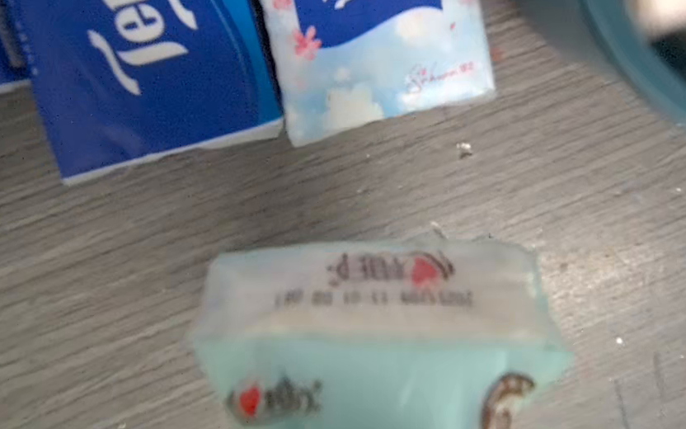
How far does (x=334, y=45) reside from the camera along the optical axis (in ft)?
0.389

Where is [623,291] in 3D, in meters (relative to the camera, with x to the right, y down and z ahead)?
(0.089, 0.022, 0.175)

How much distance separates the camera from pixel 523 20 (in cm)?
14.7

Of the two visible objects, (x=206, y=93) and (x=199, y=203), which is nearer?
(x=206, y=93)

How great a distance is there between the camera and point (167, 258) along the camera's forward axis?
157mm

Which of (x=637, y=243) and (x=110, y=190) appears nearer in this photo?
(x=110, y=190)

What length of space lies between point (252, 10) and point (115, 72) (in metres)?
0.031

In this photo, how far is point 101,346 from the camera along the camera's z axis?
0.532 ft

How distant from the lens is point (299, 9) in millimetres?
116

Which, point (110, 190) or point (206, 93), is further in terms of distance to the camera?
point (110, 190)

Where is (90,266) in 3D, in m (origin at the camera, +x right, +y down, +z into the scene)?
(-0.069, 0.013, 0.156)

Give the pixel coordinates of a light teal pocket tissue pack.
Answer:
(373,403)

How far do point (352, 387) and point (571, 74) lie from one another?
123 mm

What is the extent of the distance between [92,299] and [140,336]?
16mm

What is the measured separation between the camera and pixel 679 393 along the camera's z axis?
0.614ft

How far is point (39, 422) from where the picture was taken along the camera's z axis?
166 millimetres

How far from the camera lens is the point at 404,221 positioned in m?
0.161

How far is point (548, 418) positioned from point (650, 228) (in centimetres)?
6.6
